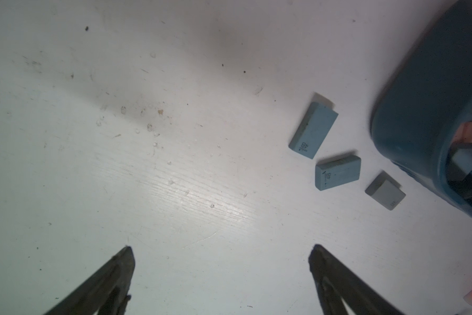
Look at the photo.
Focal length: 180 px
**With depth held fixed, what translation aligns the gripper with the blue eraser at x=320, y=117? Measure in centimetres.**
8.5 right, then 4.4 up

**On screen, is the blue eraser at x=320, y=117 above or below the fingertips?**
above

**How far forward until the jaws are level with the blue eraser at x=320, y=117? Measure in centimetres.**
9.1

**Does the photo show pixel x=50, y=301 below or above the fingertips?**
below

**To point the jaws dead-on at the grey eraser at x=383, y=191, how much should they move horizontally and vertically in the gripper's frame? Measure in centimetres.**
18.1 right, then 3.8 down

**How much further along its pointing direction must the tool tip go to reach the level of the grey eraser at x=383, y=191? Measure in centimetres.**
9.9

